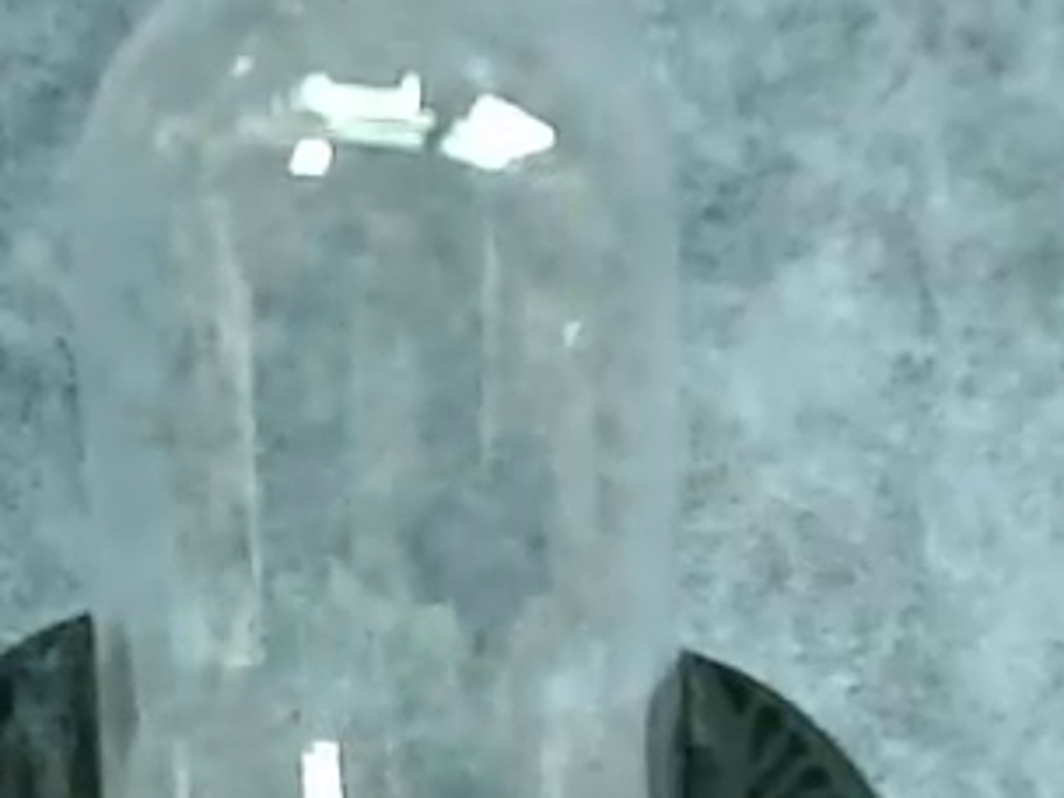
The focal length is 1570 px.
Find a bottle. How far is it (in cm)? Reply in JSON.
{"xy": [376, 278], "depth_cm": 11.7}
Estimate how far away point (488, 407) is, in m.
0.120
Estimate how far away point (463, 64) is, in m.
0.116
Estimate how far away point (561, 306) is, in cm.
12.0
